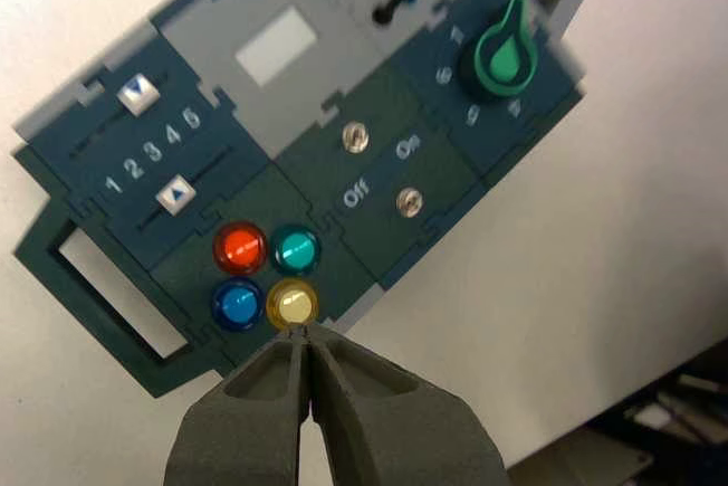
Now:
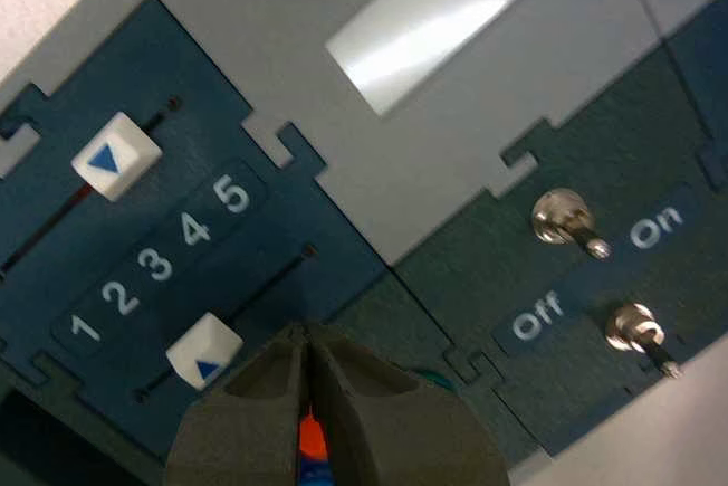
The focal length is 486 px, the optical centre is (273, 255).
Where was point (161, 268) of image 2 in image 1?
[155, 153]
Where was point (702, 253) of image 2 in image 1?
[437, 161]
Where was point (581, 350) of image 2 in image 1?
[385, 215]
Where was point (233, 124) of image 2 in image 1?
[193, 86]
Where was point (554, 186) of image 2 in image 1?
[350, 121]
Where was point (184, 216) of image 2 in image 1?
[168, 127]
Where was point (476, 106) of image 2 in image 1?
[305, 83]
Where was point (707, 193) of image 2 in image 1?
[429, 130]
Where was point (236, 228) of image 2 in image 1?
[193, 135]
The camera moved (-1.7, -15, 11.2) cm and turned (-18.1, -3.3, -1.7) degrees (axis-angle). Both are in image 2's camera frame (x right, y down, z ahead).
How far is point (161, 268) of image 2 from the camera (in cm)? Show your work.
Same point in image 1: (155, 153)
Lens distortion: small
Without the rotation = (155, 153) rotated by (18.1, 3.3, 1.7) degrees = (177, -26)
Shift in y = -26 - 268 = -294 px
Pixels from centre = -26 - 255 = -281 px
Depth = (focal length * move down - pixels from centre * move ahead) / shift = (486 * (-15) - (-281) * 11.2) / (-294) = (-7290 - (-3147.2)) / (-294) = -4142.8 / (-294) = 14.1 cm
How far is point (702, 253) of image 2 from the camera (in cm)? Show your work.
Same point in image 1: (437, 161)
Lens distortion: small
Without the rotation = (437, 161) rotated by (18.1, 3.3, 1.7) degrees = (497, -13)
Shift in y = -13 - 253 = -266 px
Pixels from centre = -13 - 255 = -268 px
Depth = (focal length * move down - pixels from centre * move ahead) / shift = (486 * (-15) - (-268) * 11.2) / (-266) = (-7290 - (-3001.6)) / (-266) = -4288.4 / (-266) = 16.1 cm
